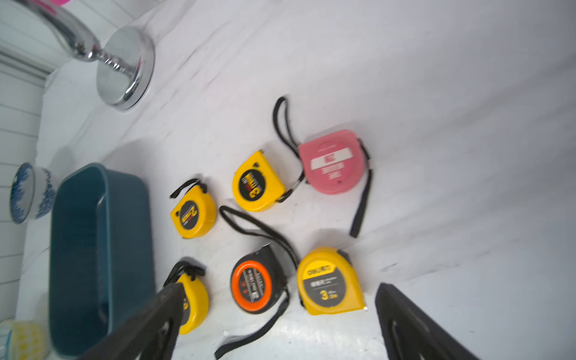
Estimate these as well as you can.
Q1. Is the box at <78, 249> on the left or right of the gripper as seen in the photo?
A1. Left

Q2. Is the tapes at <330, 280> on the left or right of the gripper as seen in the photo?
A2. Right

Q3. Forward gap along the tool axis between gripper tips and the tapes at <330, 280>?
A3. 6.5 centimeters

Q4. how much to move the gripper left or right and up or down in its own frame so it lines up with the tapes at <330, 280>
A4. 4.5 centimeters to the right; 7.1 centimeters down

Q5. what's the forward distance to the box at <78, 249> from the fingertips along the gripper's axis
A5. 19.4 centimeters

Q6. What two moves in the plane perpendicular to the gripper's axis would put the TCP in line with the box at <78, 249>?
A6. 34.9 centimeters to the left; 16.5 centimeters down

